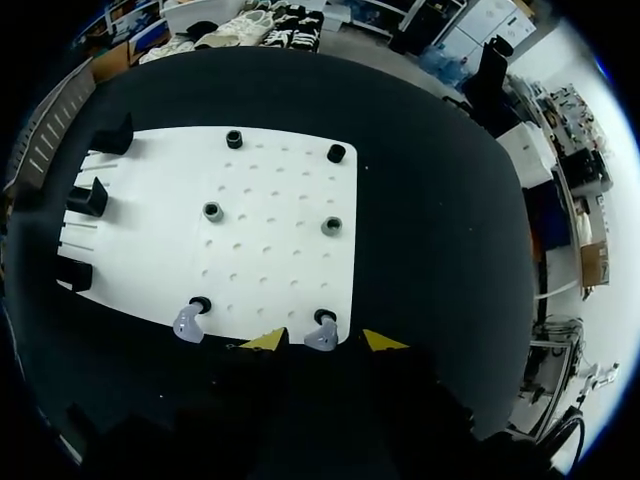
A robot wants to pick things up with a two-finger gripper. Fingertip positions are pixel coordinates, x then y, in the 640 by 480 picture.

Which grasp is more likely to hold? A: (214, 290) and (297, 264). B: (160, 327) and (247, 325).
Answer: B

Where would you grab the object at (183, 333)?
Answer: [[172, 317], [226, 313]]

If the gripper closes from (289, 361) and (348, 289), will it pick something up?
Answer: Yes

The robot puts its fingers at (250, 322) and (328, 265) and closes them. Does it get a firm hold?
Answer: No

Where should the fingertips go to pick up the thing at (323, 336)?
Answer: [[298, 307], [339, 344]]

